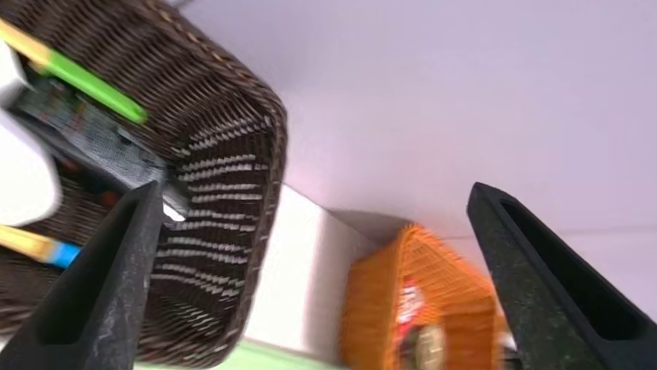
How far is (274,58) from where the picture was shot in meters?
0.315

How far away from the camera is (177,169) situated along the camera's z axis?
382 millimetres

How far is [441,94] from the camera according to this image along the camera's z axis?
32.4 centimetres

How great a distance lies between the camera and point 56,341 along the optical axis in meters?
0.069

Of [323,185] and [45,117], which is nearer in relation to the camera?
[45,117]

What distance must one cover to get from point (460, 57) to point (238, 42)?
5.38 inches

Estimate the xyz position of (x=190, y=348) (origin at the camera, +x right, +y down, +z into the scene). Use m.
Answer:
(-0.083, 0.098, 0.273)

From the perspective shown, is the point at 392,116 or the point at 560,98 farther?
the point at 392,116

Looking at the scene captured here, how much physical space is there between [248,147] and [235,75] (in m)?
0.058

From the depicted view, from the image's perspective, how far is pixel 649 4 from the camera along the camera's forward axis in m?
0.240

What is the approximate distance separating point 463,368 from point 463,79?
19.80 inches

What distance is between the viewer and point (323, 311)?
523 millimetres

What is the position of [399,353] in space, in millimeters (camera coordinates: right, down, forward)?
(90, 215, 608)

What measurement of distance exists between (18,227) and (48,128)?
2.68 inches

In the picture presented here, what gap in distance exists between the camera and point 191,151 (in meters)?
0.384

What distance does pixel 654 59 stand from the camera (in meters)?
0.270

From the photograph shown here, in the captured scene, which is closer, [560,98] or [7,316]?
[7,316]
